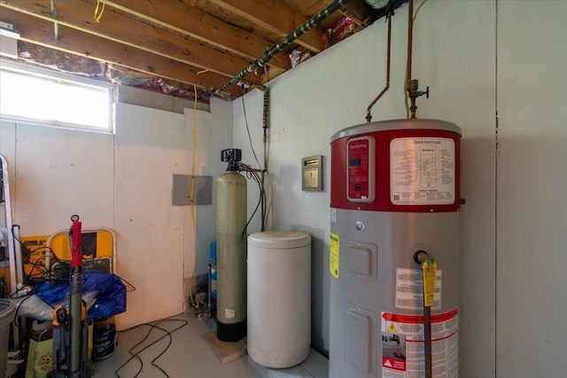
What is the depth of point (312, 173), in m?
1.89
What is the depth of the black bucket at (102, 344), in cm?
190.2
